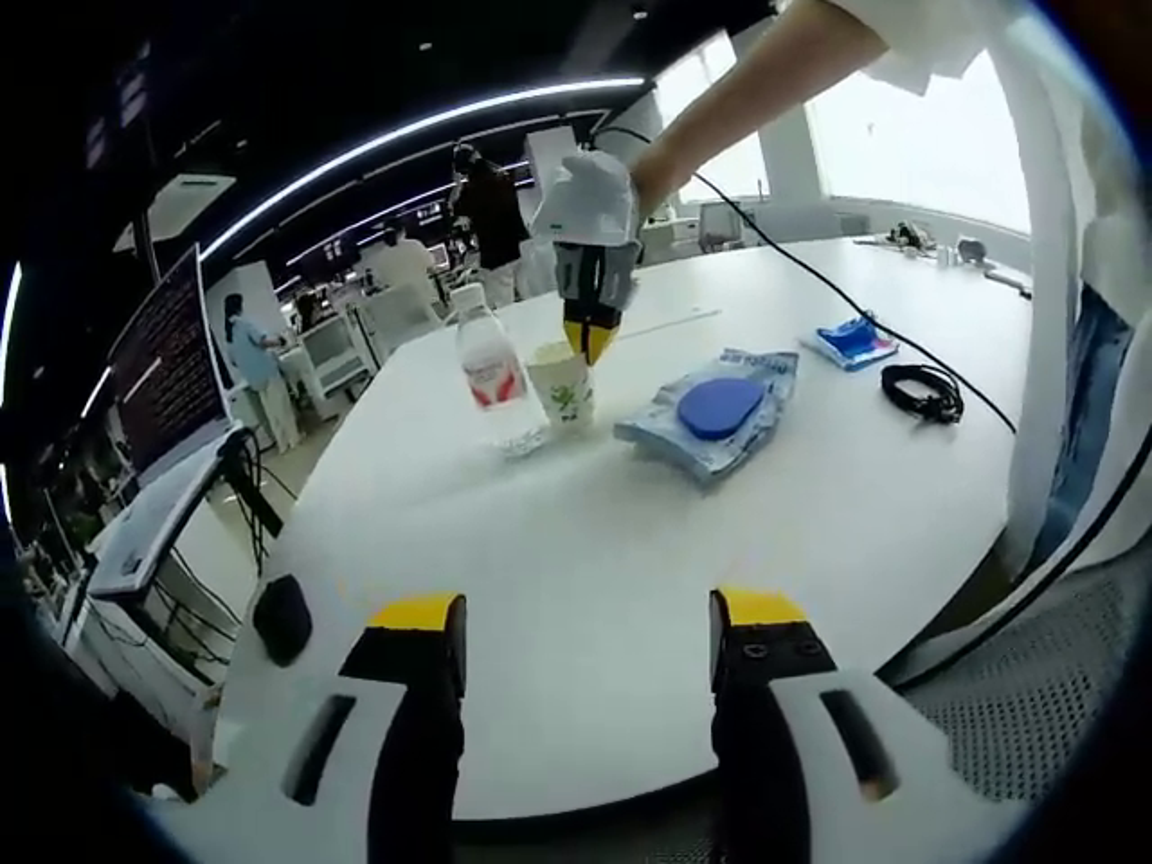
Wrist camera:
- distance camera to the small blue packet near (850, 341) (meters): 0.404
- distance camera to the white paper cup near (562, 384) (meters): 0.369
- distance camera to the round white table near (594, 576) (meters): 0.243
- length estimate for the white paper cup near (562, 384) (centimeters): 9.9
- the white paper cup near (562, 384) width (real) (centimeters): 5.4
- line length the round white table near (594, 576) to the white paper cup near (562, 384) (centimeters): 19.3
